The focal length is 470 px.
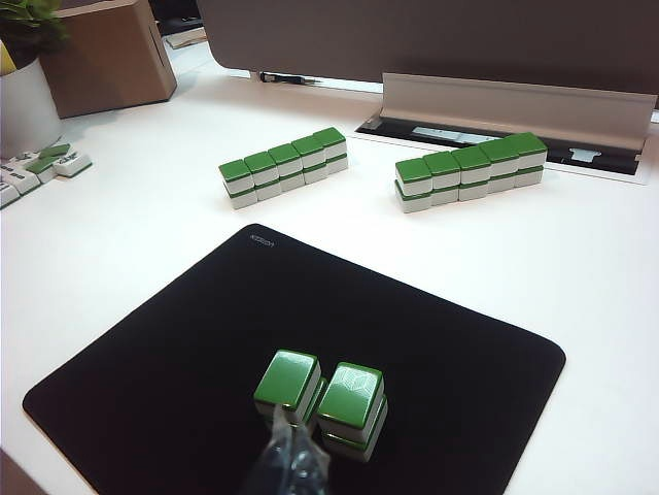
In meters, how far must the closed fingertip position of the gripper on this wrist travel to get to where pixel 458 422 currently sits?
0.27

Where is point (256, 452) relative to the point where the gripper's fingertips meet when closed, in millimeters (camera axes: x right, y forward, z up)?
(-47, 240, -110)

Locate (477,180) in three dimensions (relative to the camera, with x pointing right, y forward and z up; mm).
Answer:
(160, 528, 73)

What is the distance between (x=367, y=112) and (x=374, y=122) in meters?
0.04

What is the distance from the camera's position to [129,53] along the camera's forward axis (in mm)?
861

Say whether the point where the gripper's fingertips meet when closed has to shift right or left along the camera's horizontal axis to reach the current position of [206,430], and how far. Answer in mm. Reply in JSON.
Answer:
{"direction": "left", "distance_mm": 88}

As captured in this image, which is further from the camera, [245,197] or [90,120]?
[90,120]

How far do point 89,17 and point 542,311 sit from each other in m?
0.85

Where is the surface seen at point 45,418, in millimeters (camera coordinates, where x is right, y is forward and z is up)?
(-237, 383, -140)

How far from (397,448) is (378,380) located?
0.169 ft

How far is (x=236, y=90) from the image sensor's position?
92.7 centimetres

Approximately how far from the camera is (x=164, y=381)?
0.40 metres

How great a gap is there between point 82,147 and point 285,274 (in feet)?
1.78

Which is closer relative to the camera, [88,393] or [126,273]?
[88,393]

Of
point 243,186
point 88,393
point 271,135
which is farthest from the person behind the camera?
point 271,135

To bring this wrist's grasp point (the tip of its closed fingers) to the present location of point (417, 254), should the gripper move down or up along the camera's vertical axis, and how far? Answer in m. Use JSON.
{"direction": "up", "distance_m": 0.029}

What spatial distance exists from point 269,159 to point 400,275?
239mm

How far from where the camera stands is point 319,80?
35.51 inches

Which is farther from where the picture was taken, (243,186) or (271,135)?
(271,135)

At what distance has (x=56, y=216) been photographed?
0.64 metres

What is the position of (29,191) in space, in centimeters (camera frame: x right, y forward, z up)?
(-46.0, 70.7, 8.2)

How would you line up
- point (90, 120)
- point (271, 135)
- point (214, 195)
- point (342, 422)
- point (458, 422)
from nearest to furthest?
1. point (342, 422)
2. point (458, 422)
3. point (214, 195)
4. point (271, 135)
5. point (90, 120)

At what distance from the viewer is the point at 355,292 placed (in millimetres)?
447

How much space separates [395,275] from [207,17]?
71.3 centimetres

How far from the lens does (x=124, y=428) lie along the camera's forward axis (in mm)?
366

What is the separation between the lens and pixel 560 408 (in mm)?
336

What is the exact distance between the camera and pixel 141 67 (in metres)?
0.88
